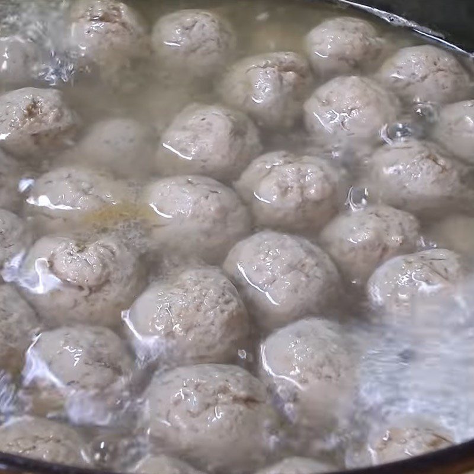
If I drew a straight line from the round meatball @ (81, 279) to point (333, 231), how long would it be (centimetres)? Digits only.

8.4

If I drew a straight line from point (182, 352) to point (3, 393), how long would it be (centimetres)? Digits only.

5.3

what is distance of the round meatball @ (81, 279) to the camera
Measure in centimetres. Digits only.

32.1

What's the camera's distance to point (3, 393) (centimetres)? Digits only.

30.6

